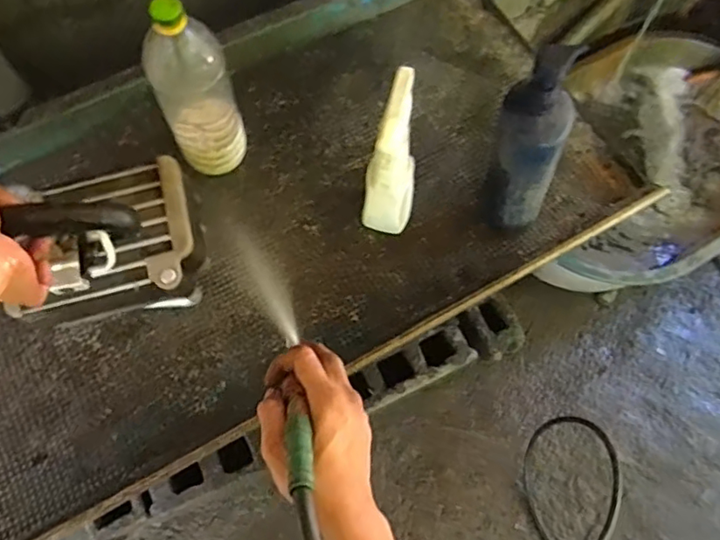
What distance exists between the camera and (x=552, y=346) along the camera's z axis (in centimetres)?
146.8

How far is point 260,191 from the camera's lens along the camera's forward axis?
2.649 ft

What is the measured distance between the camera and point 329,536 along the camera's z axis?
16.24 inches

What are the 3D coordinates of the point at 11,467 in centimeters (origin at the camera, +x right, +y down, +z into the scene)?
(-39.9, 22.6, 65.7)

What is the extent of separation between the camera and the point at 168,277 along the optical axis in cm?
60.8

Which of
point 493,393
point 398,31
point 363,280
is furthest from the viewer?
point 493,393

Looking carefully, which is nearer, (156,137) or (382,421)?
(156,137)

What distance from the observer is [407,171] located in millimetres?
681

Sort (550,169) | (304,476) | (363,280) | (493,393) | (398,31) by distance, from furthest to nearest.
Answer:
(493,393) → (398,31) → (363,280) → (550,169) → (304,476)

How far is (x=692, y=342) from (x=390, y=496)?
2.803 feet

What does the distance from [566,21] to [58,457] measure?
4.385 ft

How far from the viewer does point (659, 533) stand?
4.272 ft

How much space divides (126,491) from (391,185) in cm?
43.9

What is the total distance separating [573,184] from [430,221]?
8.14 inches

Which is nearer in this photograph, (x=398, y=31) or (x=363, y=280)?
(x=363, y=280)

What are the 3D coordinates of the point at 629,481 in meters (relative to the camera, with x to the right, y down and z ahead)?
(0.633, 0.498, 1.346)

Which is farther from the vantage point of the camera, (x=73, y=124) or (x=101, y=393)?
(x=73, y=124)

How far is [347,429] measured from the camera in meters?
0.46

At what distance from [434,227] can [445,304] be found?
137mm

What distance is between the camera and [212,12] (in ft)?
2.89

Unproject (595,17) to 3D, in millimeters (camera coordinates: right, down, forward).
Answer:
(550, -591, 1340)

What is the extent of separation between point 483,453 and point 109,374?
0.97 m

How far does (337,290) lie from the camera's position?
0.75 meters
